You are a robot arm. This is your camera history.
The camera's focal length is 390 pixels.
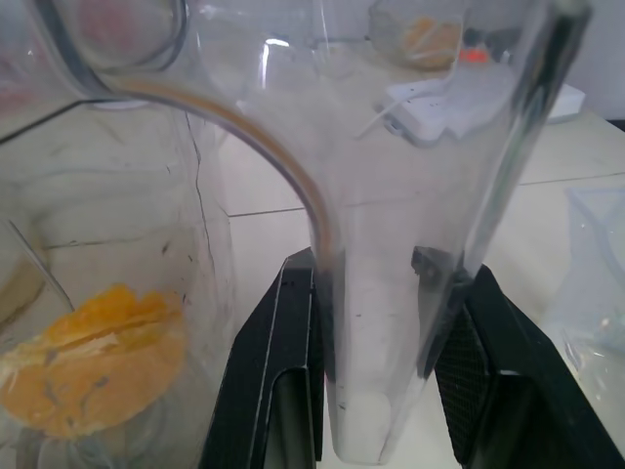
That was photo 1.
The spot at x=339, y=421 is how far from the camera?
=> 8.6 centimeters
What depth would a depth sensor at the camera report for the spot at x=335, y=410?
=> 8.5 centimeters
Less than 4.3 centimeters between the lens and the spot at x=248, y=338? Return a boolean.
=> false
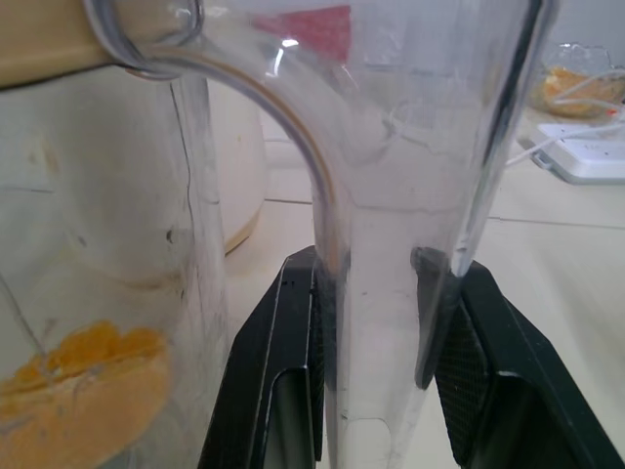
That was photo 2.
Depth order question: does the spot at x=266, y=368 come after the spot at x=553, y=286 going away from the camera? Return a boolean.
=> false
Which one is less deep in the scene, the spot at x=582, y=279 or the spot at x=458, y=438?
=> the spot at x=458, y=438
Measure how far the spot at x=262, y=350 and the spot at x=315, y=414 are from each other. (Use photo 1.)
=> 1.7 centimeters
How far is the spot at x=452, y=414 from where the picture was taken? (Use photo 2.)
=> 6.9 centimeters
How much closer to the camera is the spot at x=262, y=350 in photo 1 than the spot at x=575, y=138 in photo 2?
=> 32.9 centimeters
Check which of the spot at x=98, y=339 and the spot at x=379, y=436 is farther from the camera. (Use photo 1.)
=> the spot at x=98, y=339
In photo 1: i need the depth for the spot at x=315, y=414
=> 6.8 centimeters
